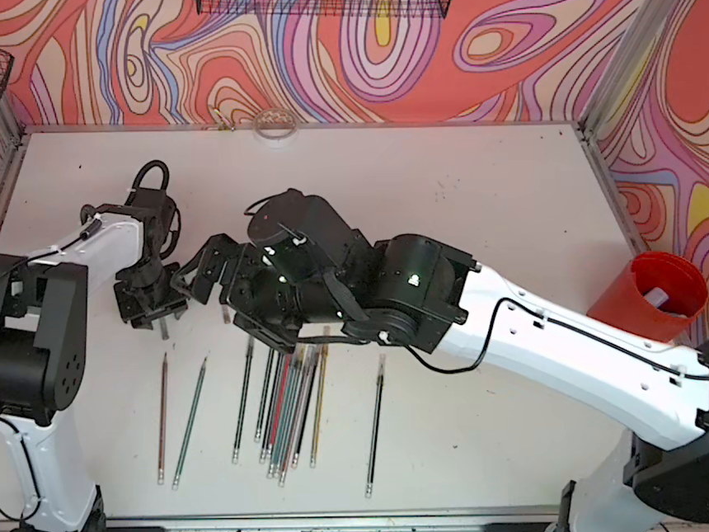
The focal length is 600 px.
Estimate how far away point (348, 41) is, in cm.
112.6
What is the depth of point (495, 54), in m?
1.146
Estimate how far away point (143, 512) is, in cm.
82.2
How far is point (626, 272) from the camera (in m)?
0.859
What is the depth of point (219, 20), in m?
1.083
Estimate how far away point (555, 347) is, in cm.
43.8
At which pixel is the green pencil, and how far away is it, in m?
(178, 465), 0.822 m
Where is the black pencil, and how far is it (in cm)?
(373, 465), 82.2 cm
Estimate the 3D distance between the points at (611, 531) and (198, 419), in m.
0.515
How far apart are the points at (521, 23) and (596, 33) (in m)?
0.141
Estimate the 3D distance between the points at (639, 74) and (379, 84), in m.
0.471
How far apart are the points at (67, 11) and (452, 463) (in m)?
0.947
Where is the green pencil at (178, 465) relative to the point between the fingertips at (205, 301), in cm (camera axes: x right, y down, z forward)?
-5.7, 25.6, 16.9
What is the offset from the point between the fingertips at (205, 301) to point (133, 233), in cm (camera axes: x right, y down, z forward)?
-8.9, -7.0, 4.5
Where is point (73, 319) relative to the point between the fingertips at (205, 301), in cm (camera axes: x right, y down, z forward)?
-9.9, -0.9, -13.1
